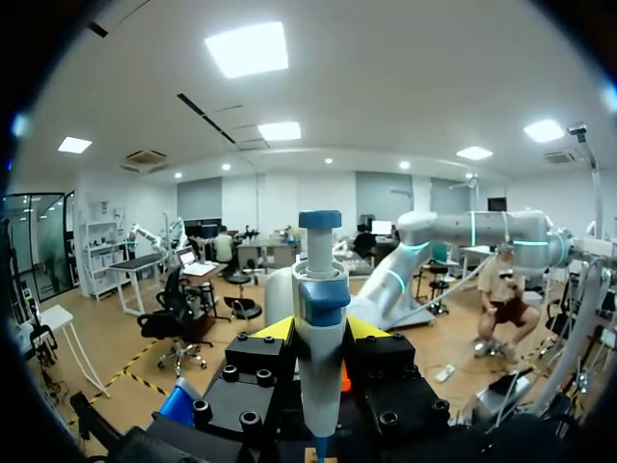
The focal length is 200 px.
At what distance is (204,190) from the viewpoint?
186.94 inches

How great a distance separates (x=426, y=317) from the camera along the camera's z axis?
6.891 feet

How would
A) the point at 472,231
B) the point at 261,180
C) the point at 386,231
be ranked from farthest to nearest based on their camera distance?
the point at 386,231 → the point at 261,180 → the point at 472,231

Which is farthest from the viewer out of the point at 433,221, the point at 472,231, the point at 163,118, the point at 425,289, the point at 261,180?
the point at 261,180

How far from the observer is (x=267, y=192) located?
189.63 inches

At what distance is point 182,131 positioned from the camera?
2.163 m

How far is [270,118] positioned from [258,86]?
30.91 inches

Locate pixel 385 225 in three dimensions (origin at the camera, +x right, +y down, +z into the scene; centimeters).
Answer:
(174.4, -42.0, 516.0)

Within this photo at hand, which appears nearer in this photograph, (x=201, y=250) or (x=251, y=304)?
(x=251, y=304)

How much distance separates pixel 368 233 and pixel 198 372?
3.992 m

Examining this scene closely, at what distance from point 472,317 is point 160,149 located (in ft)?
18.071

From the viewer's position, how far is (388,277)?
1.649ft

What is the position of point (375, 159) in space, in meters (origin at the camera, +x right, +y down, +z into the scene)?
(1.229, -1.762, 4.054)

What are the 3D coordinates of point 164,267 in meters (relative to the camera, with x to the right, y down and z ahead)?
(-2.116, 0.362, 2.215)

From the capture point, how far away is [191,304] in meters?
2.122

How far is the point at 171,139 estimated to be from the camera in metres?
2.286

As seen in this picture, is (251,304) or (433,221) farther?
(251,304)

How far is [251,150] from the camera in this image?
3510 millimetres

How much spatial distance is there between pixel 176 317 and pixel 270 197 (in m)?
3.978

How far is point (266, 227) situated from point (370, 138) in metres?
3.149

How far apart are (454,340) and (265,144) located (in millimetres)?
4128

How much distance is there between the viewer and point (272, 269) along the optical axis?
151.34 inches

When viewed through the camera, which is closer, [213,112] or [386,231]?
[213,112]
